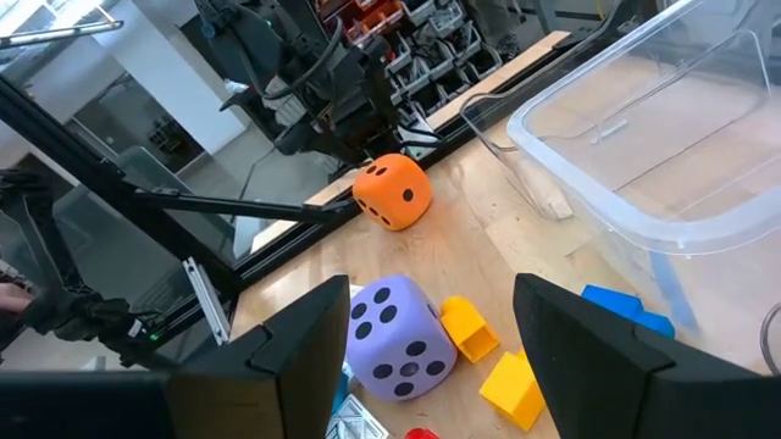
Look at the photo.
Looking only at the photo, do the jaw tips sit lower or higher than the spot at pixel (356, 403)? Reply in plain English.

In the photo, the jaw tips appear higher than the spot at pixel (356, 403).

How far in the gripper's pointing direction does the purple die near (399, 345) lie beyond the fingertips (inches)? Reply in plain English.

Ignoring sideways offset, the purple die near (399, 345) is ahead of the fingertips along the gripper's axis by 6.4 inches.

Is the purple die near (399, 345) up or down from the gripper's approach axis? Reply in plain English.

For pointing at the purple die near (399, 345), the required vertical shift in gripper coordinates is down.

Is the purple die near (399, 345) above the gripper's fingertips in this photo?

No.

